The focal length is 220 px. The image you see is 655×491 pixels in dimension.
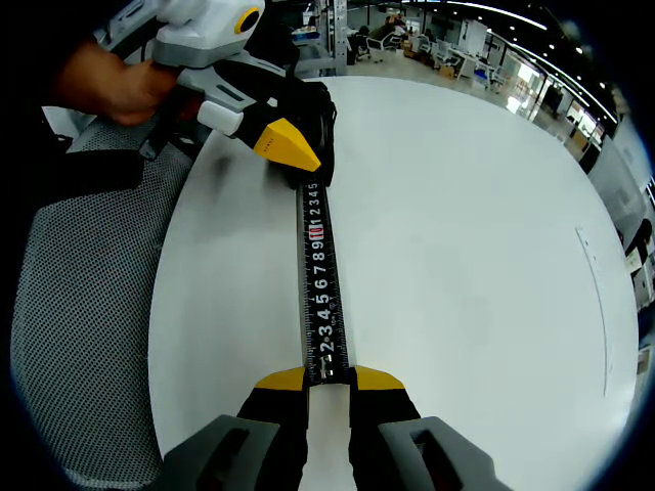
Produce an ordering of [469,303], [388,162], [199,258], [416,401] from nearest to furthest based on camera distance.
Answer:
[416,401]
[469,303]
[199,258]
[388,162]

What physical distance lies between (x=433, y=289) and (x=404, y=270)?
0.03m

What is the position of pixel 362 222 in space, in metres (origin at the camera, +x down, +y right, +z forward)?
(-0.030, 0.026, 0.173)

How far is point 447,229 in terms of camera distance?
169 mm

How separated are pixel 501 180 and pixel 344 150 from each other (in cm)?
20.5

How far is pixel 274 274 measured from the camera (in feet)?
0.51

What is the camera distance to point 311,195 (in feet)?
0.53

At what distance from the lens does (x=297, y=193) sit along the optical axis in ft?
0.59

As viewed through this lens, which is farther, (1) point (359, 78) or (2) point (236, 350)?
(1) point (359, 78)

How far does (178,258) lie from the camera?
0.17 meters

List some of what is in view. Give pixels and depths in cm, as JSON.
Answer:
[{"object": "case", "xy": [314, 114], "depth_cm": 15.5}, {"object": "blade", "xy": [318, 266], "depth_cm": 13.2}]

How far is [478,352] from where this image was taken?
12.5 centimetres

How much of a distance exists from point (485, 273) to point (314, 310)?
145 millimetres

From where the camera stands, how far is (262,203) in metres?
0.19

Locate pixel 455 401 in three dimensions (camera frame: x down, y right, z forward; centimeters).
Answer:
(10.2, 9.0, 11.1)

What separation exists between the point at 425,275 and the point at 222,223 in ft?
0.58

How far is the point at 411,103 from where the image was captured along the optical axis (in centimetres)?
27.6

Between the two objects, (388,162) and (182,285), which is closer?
(182,285)
